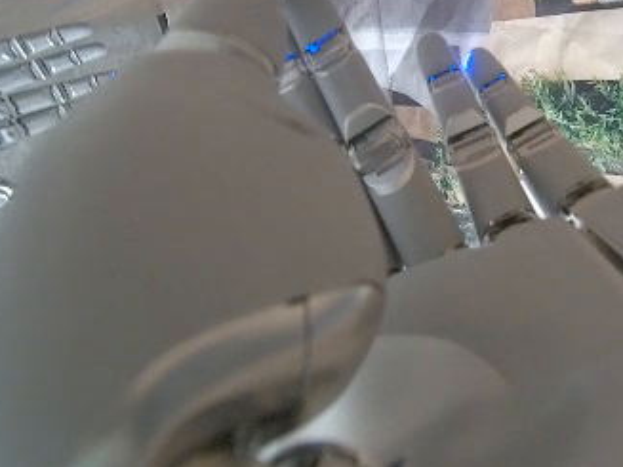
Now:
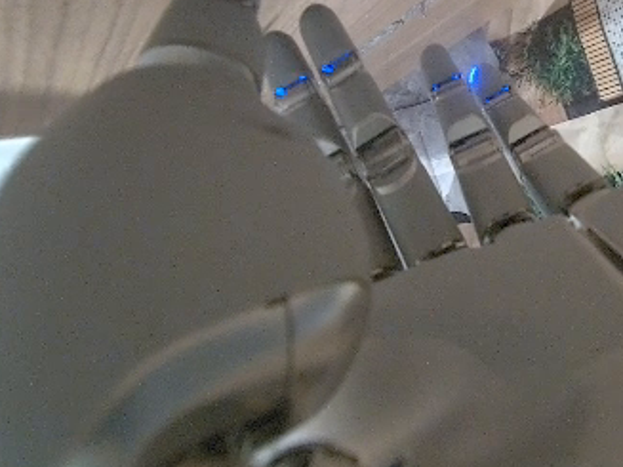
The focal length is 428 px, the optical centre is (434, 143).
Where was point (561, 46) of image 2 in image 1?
out of view
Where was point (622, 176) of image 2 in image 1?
[571, 85]
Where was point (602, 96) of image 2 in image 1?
out of view
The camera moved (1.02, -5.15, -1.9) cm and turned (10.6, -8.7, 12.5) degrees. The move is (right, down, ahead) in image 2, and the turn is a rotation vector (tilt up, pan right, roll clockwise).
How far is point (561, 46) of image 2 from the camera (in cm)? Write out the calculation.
Same point in image 1: out of view, so can't triangulate
Estimated depth ≈ 51.5 cm
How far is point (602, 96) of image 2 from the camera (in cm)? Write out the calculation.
Same point in image 1: out of view, so can't triangulate
Estimated depth ≈ 50.6 cm
